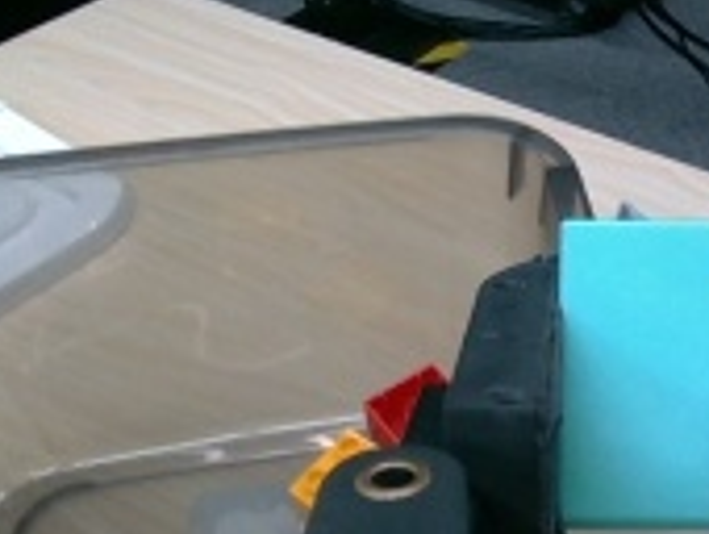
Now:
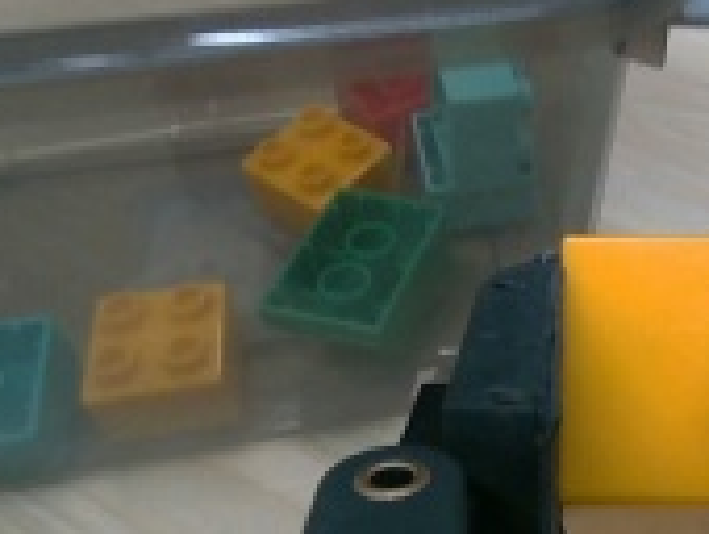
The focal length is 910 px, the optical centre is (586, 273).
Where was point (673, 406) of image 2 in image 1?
moved
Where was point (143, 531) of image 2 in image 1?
out of view
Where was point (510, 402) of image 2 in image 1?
on the gripper
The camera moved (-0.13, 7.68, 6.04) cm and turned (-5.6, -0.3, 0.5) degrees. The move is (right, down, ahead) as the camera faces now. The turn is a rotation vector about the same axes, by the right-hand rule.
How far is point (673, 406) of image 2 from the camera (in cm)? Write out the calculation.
Same point in image 1: it moved, so can't triangulate
Depth by eye ≈ 9.5 cm
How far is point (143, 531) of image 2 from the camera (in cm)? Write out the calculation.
Same point in image 1: out of view, so can't triangulate
Depth by eye ≈ 21.3 cm
